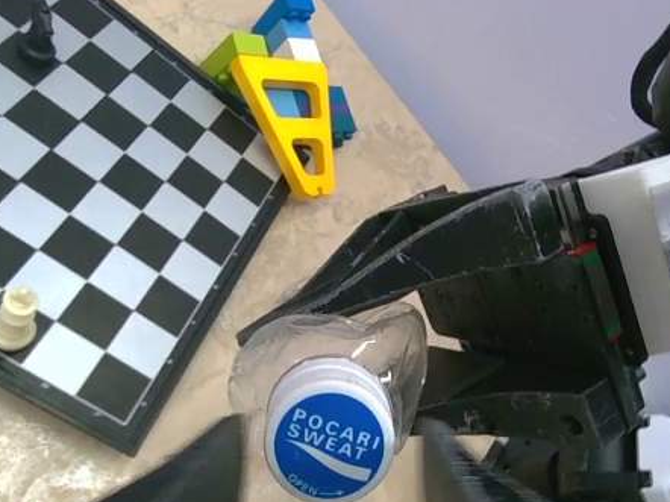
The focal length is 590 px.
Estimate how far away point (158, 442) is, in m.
0.406
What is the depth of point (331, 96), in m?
0.574
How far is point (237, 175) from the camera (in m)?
0.497
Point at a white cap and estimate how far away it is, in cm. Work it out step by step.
Location: (331, 437)
Opposite edges: (266, 430), (394, 430)
Size in pixels = 394 - 266 = 128 px
Physical size ≈ 2.9 cm
Depth = focal length × physical size / size in pixels = 590 × 2.9 / 128 = 13.4 cm
